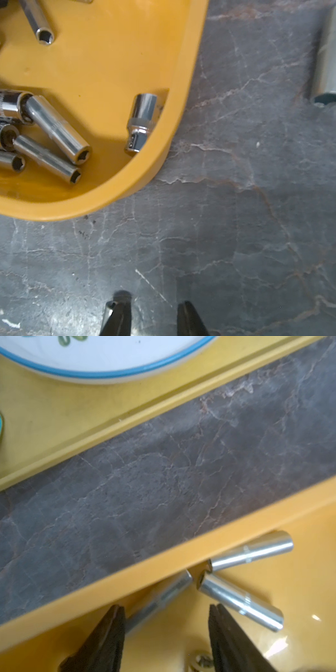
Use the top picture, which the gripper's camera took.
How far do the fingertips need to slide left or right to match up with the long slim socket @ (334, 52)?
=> 0.094 m right
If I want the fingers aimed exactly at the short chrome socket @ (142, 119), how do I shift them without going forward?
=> 0.007 m left / 0.069 m up
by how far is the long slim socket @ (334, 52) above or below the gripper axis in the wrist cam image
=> 0.098 m up
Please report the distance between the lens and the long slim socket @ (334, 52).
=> approximately 0.112 m
